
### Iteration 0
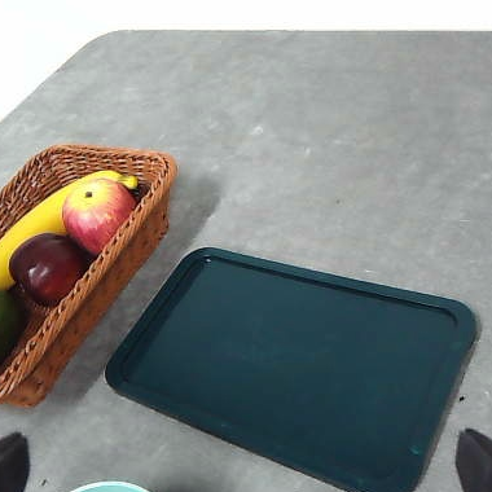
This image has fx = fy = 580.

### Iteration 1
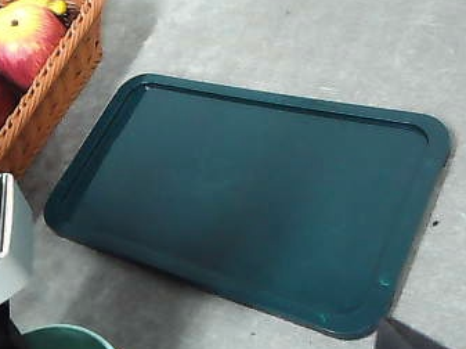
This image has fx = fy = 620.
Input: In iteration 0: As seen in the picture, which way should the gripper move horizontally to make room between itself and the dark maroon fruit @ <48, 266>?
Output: right
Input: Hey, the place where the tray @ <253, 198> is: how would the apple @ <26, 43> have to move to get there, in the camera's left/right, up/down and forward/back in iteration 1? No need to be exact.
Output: right by 7 in, down by 5 in, back by 4 in
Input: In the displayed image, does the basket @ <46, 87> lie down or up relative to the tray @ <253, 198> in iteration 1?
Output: up
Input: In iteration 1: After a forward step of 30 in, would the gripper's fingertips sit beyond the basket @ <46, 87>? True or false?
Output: true
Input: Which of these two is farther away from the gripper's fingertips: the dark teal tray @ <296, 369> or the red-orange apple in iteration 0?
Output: the red-orange apple
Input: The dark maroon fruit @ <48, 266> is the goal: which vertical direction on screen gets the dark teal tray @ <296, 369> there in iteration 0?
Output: up
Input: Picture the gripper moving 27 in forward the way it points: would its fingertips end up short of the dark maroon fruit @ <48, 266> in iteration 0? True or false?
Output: false
